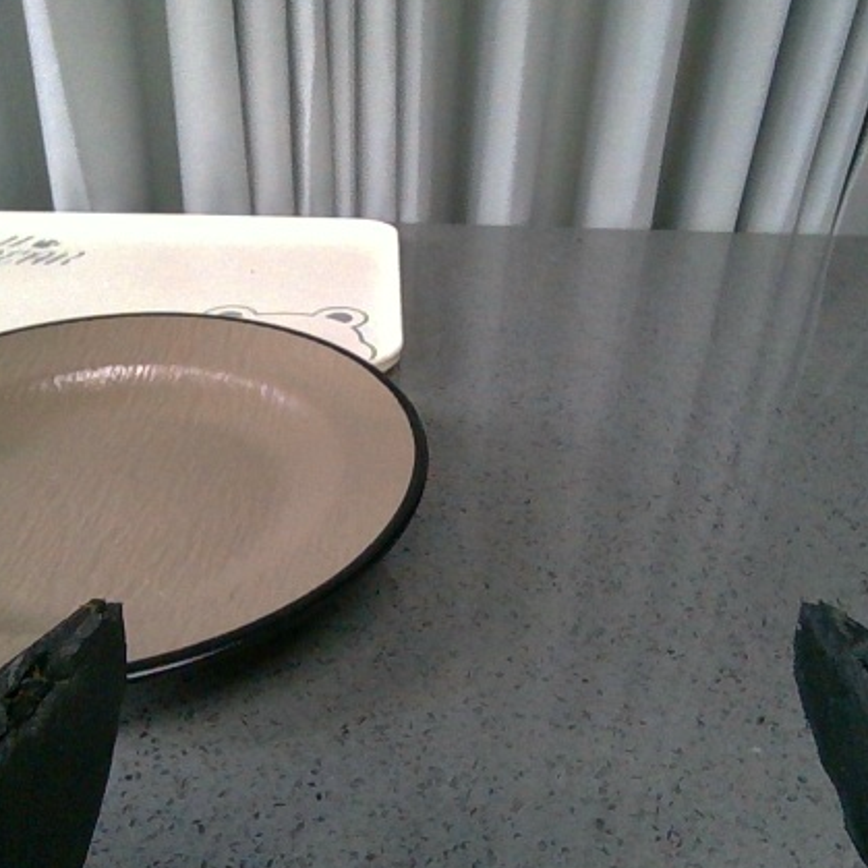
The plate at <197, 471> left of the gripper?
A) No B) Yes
B)
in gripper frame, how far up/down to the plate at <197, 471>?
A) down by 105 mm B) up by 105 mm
A)
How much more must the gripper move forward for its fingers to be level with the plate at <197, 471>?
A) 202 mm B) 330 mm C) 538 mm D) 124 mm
A)
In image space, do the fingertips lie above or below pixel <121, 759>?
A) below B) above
B)
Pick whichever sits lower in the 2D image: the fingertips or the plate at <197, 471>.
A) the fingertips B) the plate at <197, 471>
A)
